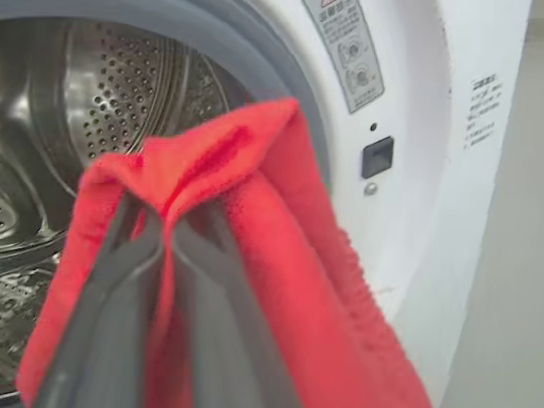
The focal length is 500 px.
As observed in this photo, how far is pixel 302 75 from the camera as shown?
0.25 m

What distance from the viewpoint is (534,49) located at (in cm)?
147.3

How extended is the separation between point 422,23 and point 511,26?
65 millimetres

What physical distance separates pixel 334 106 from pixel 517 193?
85.2 centimetres

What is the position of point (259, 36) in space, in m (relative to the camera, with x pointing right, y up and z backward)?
(-0.005, 0.076, -0.222)

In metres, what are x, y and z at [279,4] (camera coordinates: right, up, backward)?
(0.003, 0.091, -0.222)

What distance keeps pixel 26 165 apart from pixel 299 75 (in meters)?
0.46

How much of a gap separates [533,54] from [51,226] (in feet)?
4.48

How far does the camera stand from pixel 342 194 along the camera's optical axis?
1.059 ft

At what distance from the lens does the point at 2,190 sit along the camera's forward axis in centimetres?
58.1

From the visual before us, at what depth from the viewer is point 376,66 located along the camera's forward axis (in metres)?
0.28

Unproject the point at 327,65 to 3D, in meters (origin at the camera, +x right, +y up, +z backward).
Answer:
(0.028, 0.071, -0.259)

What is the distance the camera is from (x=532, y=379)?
0.74 metres

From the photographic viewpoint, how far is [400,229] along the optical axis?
1.198 ft

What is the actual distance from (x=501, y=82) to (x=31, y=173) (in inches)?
20.46

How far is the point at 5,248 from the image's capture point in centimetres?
62.1

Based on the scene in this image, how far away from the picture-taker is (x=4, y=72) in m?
0.51

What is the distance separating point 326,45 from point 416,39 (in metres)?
0.06

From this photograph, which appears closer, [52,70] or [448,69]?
[448,69]
